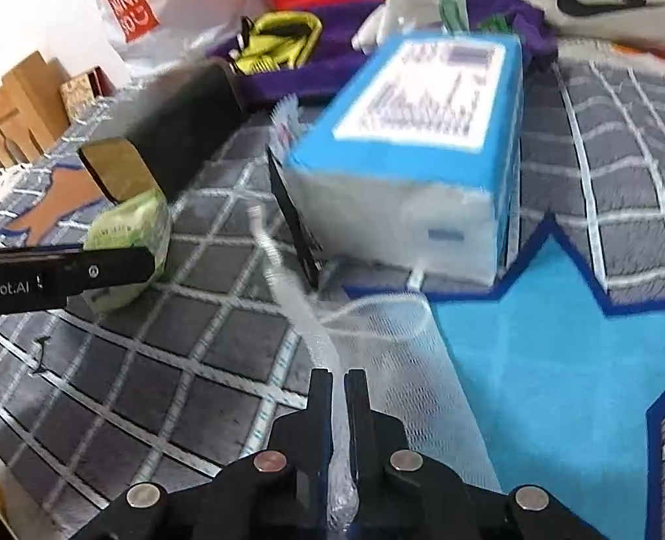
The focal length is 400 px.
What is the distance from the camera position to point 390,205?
155mm

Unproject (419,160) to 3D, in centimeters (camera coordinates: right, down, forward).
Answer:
(3.2, -4.1, 14.5)

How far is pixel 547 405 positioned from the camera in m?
0.123

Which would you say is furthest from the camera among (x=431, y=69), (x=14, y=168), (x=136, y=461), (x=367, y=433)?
(x=14, y=168)

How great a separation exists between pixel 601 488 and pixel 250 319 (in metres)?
0.162

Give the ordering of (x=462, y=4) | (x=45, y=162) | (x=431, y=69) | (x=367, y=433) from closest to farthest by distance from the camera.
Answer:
(x=367, y=433), (x=431, y=69), (x=462, y=4), (x=45, y=162)

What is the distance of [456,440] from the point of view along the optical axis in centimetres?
12.6

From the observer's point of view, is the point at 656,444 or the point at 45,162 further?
the point at 45,162

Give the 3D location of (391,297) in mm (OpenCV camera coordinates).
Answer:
(25, 12, 174)

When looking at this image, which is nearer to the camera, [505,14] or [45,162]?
[505,14]

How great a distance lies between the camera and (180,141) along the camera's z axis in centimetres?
26.8

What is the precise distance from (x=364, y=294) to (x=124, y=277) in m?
0.116

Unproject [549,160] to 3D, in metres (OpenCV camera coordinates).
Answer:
(0.128, -0.065, 0.209)

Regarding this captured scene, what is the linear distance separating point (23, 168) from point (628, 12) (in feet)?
5.042

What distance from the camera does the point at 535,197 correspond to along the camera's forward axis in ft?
0.631

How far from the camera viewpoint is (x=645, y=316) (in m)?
0.127

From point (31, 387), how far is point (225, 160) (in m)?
0.211

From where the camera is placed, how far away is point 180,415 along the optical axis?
0.531ft

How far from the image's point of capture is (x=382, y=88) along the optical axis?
18.5 cm

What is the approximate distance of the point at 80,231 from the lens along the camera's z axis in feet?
0.937

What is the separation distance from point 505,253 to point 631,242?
65 millimetres

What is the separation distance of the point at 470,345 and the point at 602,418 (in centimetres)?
6.0
